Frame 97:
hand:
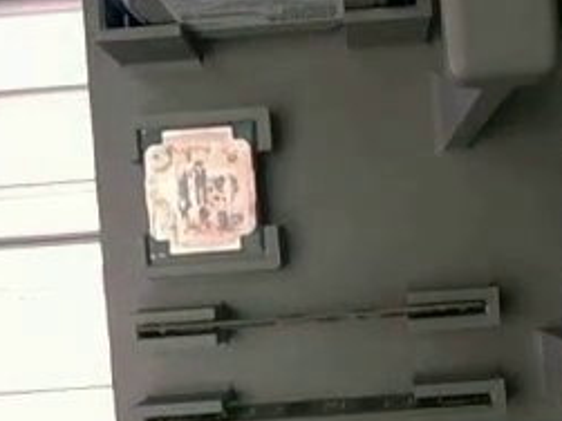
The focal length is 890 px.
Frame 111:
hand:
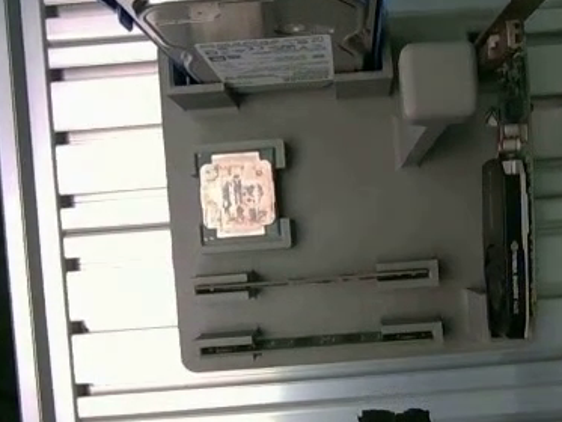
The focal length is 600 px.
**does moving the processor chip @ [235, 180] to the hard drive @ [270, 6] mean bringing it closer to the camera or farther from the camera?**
Closer.

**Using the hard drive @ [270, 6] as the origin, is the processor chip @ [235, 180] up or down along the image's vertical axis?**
Down.

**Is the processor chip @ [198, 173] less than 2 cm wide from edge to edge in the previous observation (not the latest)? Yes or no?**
No.

